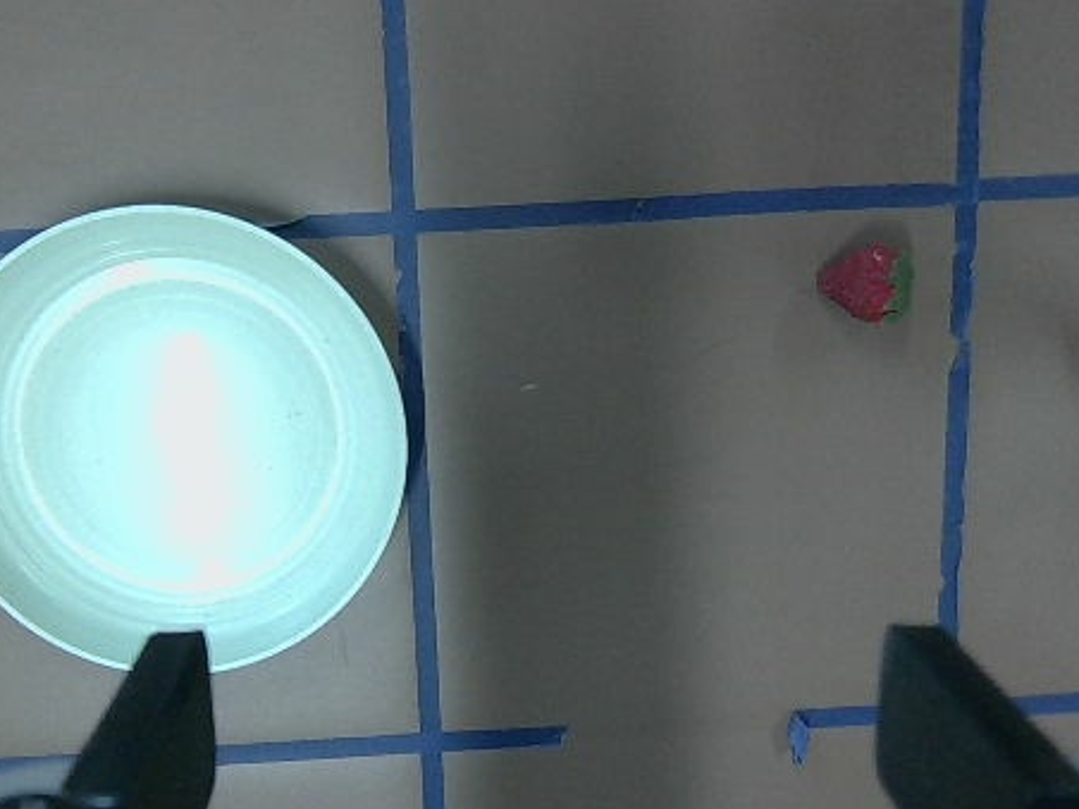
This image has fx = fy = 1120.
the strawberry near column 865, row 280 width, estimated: 3.6cm.
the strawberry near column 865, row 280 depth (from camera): 45.2cm.
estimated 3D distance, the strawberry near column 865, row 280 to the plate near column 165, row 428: 29.7cm.
